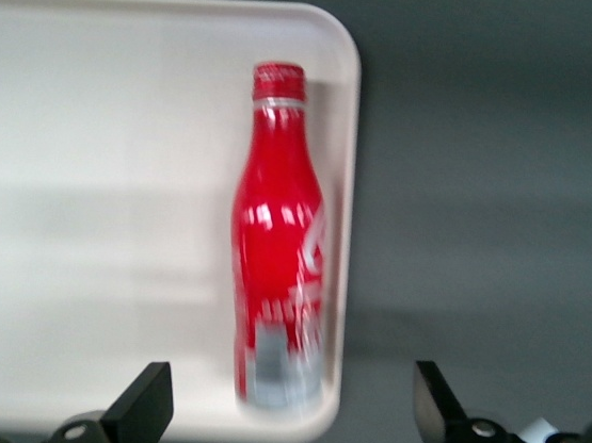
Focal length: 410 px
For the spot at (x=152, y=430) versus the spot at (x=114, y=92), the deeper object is the spot at (x=114, y=92).
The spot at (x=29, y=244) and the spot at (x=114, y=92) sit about 11.1 centimeters from each other.
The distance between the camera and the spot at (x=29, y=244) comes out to 26.5 centimeters.
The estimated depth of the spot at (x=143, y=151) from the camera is 25.3 centimeters.
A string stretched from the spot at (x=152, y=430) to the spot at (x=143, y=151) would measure 17.4 centimeters.
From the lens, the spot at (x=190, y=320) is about 26.8 centimeters away.
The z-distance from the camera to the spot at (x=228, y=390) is 27.4 centimeters.
